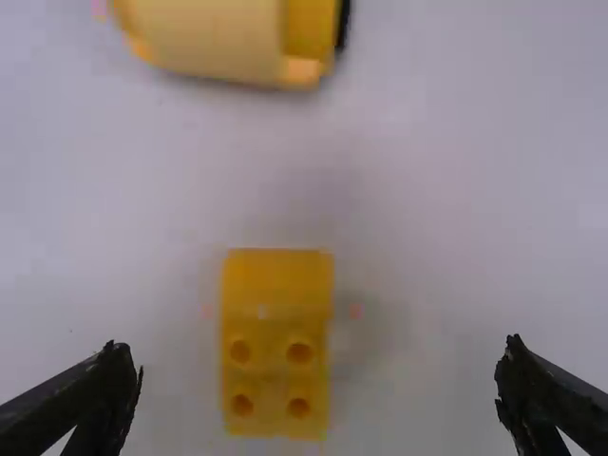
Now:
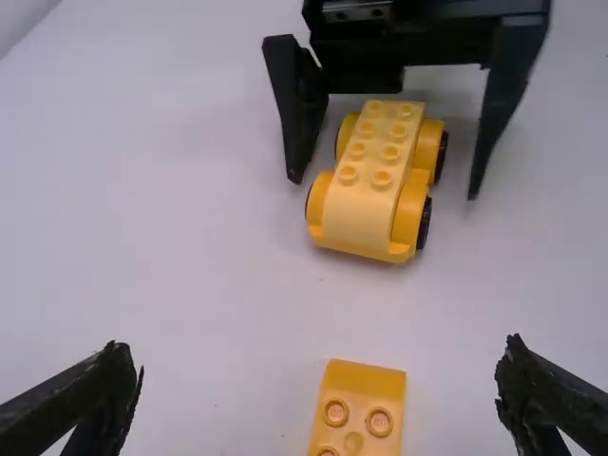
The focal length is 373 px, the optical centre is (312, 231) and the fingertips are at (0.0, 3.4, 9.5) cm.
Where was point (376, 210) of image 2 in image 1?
[245, 4]
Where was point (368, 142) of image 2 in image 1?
out of view
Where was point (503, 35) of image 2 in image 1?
out of view
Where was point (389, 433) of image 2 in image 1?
[312, 355]
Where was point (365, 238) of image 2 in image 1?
[239, 59]
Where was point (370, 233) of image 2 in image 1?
[244, 47]
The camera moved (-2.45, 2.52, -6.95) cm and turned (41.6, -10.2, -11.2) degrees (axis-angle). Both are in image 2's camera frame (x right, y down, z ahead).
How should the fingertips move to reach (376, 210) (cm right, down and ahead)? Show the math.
Match in image 1: (245, 4)
Lens distortion: small
Without the rotation = (245, 4) rotated by (-41.6, 10.2, 11.2) degrees = (333, 297)
Shift in y = 297 - 210 = 87 px
Pixels from centre = 297 - 231 = 66 px
Depth = (focal length · move down - pixels from centre · move ahead) / shift = (373 · 2.52 - 66 · (-6.95)) / 87 = (939.96 - (-458.7)) / 87 = 1398.66 / 87 = 16.1 cm
Right of the camera = (x - centre x) · depth / focal length = (376 - 312) · 16.1 / 373 = 2.8 cm
Down from the camera = (y - centre y) · depth / focal length = (210 - 231) · 16.1 / 373 = -0.9 cm
Offset = (right, down, depth) - fingertips = (2.8, -0.9, 16.1) - (0.0, 3.4, 9.5) = (2.8, -4.3, 6.6) cm
Between the fingers? no
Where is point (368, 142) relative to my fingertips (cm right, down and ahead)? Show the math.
Match in image 1: out of view, so can't triangulate
Depth by eye ≈ 18.8 cm
Right of the camera = (x - centre x) · depth / focal length = (368 - 312) · 18.8 / 373 = 2.8 cm
Down from the camera = (y - centre y) · depth / focal length = (142 - 231) · 18.8 / 373 = -4.5 cm
Offset = (right, down, depth) - fingertips = (2.8, -4.5, 18.8) - (0.0, 3.4, 9.5) = (2.8, -7.9, 9.3) cm
Between the fingers? no
